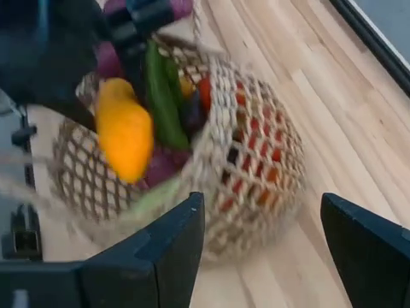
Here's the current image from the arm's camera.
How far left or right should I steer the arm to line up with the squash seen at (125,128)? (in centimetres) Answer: 12.5 centimetres to the left
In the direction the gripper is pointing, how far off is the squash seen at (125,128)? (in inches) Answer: 6.8 inches
